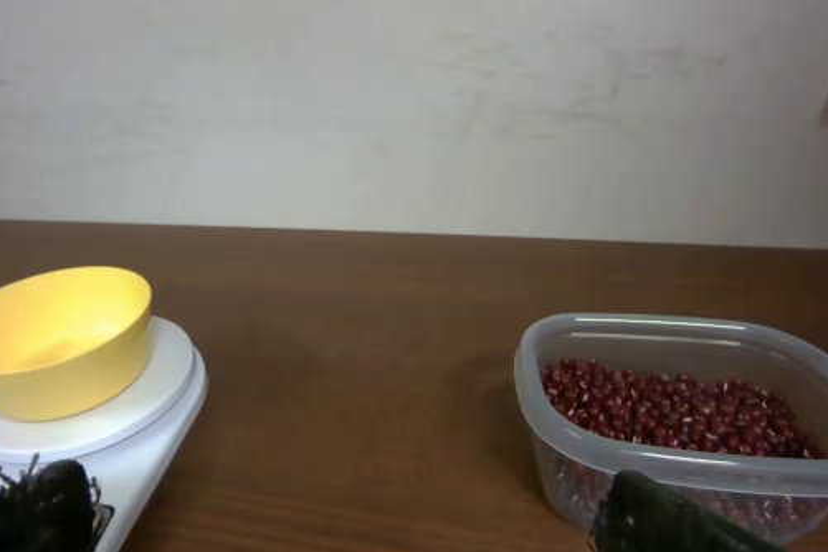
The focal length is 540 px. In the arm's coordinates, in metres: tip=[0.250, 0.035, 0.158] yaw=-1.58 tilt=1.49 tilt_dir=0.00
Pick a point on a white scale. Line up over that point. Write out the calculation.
White scale: pixel (123, 437)
Where the gripper would land: below the picture
Gap right in the picture ≈ -0.138 m
Gap up in the picture ≈ 0.161 m
Picture right, in the arm's axes = (cos(yaw), sin(yaw)) = (cos(-1.58), sin(-1.58)) = (-0.009, -1.000)
Picture up, in the arm's axes = (-sin(yaw), cos(yaw)) = (1.000, -0.009)
Move = gap right × picture right + gap up × picture up = -0.138 × (-0.009, -1.000) + 0.161 × (1.000, -0.009) = (0.162, 0.137) m
Goal = tip + move = (0.250, 0.035) + (0.162, 0.137) = (0.412, 0.172) m
Length of the move = √(0.162² + 0.137²) = 0.212 m
Lined up to begin with (within 0.02 m)? 0.212 ≥ 0.02, so no
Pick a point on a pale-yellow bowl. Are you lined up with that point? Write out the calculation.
Pale-yellow bowl: pixel (43, 346)
Where the gripper would land: below the picture
Gap right in the picture ≈ -0.217 m
Gap up in the picture ≈ 0.233 m
Picture right, in the arm's axes = (cos(yaw), sin(yaw)) = (cos(-1.58), sin(-1.58)) = (-0.009, -1.000)
Picture up, in the arm's axes = (-sin(yaw), cos(yaw)) = (1.000, -0.009)
Move = gap right × picture right + gap up × picture up = -0.217 × (-0.009, -1.000) + 0.233 × (1.000, -0.009) = (0.235, 0.215) m
Goal = tip + move = (0.250, 0.035) + (0.235, 0.215) = (0.485, 0.250) m
Length of the move = √(0.235² + 0.215²) = 0.319 m
Lined up (within 0.02 m)? 0.319 ≥ 0.02, so no
